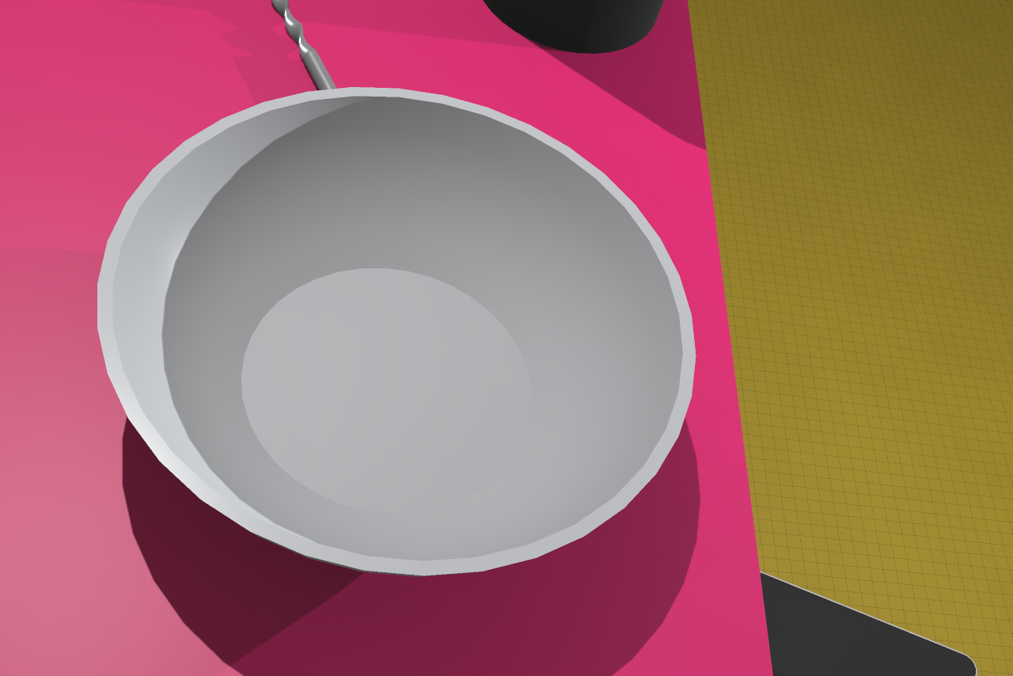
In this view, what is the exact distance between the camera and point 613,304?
0.306m

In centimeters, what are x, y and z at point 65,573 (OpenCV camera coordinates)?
(-9.1, 4.8, 26.4)

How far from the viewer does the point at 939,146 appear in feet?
3.327

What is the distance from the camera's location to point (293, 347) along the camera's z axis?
302 mm

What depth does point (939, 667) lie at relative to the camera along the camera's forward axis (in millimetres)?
735

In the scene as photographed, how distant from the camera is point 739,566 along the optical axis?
29.7cm

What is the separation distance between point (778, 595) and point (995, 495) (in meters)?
0.184

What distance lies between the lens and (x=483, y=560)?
244 mm

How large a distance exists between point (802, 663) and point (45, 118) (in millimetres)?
536

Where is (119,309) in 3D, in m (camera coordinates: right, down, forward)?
(-0.079, -0.006, 0.263)

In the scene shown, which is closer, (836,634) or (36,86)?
(36,86)

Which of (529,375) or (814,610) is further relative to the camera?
(814,610)

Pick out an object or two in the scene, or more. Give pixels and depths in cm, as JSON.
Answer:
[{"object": "bowl", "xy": [396, 331], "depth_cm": 31.1}]

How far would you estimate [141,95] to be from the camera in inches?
13.53

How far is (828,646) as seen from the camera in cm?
72.8

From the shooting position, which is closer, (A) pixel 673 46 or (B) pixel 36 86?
(B) pixel 36 86

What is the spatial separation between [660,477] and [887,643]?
0.488 m

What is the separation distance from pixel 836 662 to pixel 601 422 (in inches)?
19.27
